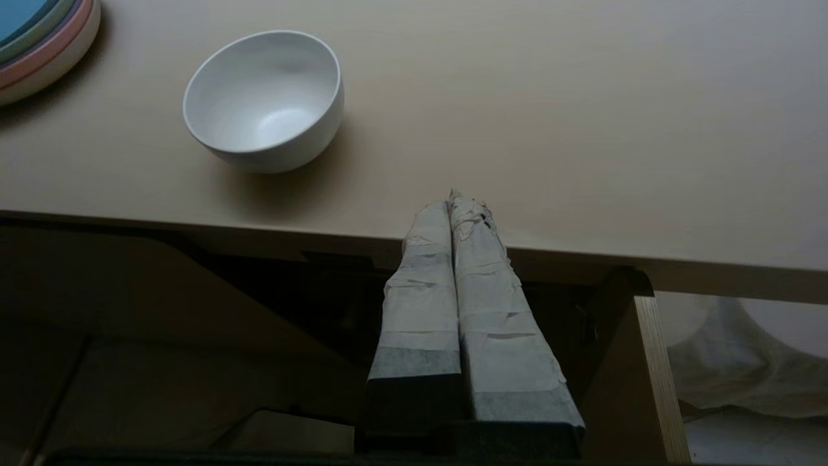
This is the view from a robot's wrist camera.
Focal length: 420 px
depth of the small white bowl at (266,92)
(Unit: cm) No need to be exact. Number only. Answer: 35
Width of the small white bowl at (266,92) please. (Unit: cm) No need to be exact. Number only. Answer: 12
